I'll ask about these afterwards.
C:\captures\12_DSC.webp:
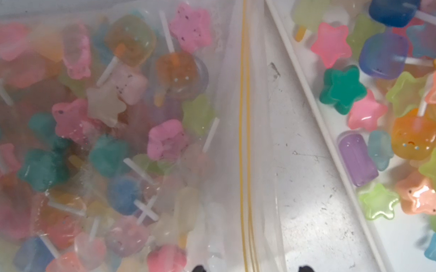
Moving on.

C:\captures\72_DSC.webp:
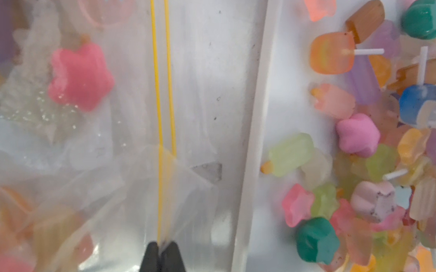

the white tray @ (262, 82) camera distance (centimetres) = 13.4
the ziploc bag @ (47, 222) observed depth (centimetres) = 9.2
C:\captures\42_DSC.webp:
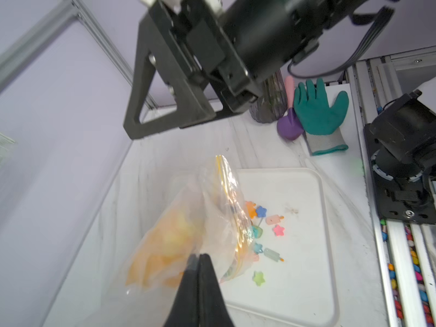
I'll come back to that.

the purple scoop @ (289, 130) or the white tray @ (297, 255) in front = white tray
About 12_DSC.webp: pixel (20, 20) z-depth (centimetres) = 16.6
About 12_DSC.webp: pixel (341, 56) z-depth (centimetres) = 12.0
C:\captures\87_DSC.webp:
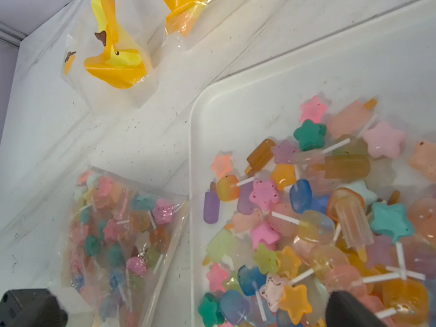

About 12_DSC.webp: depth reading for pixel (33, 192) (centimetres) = 15.7
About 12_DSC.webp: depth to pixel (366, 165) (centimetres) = 12.2
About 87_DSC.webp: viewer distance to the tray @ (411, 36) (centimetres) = 21.3
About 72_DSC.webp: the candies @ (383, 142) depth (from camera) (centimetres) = 17.1
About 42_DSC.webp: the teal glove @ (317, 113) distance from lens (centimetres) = 48.5
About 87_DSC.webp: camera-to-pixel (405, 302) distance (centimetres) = 17.7
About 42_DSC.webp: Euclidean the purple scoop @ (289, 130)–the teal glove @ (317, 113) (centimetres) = 7.7
